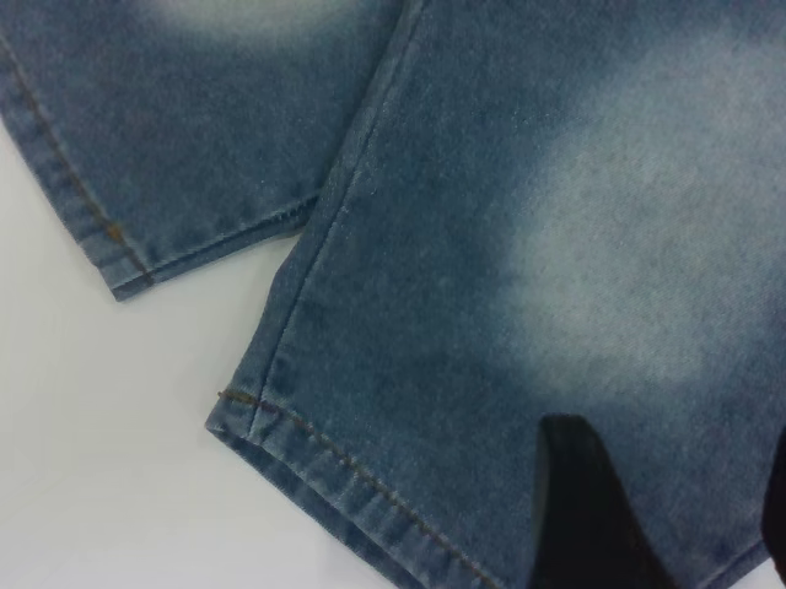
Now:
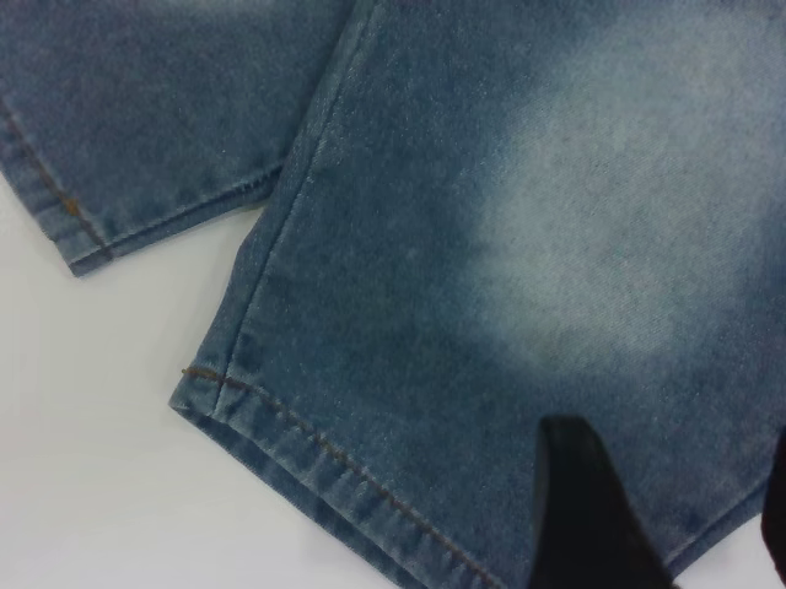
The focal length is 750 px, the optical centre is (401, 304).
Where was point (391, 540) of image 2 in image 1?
[420, 565]
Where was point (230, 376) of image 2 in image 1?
[264, 399]
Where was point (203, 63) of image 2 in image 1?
[243, 97]
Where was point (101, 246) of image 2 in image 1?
[143, 271]
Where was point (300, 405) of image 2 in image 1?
[332, 429]
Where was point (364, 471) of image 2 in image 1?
[394, 496]
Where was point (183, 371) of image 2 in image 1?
[219, 394]
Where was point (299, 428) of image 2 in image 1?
[330, 452]
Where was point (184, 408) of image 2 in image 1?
[220, 429]
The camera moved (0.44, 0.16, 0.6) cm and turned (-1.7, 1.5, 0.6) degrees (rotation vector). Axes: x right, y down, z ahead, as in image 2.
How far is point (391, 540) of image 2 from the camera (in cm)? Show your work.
In image 1: (420, 565)
Lens distortion: small
With the camera's turn undone = (420, 565) rotated by (1.7, -1.5, -0.6) degrees = (403, 540)
Disparity in x = 403 - 391 = 12 px
Pixels from centre = 403 - 401 = 2 px
Depth = (focal length × move right - pixels from centre × move ahead) / disparity = (750 × 0.44 - 2 × 0.6) / 12 = (330 - 1.2) / 12 = 328.8 / 12 = 27.4 cm
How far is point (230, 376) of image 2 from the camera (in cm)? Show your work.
In image 1: (264, 399)
Lens distortion: small
With the camera's turn undone = (264, 399) rotated by (1.7, -1.5, -0.6) degrees = (245, 378)
Disparity in x = 245 - 230 = 15 px
Pixels from centre = 245 - 401 = -156 px
Depth = (focal length × move right - pixels from centre × move ahead) / disparity = (750 × 0.44 - (-156) × 0.6) / 15 = (330 - (-93.6)) / 15 = 423.6 / 15 = 28.2 cm
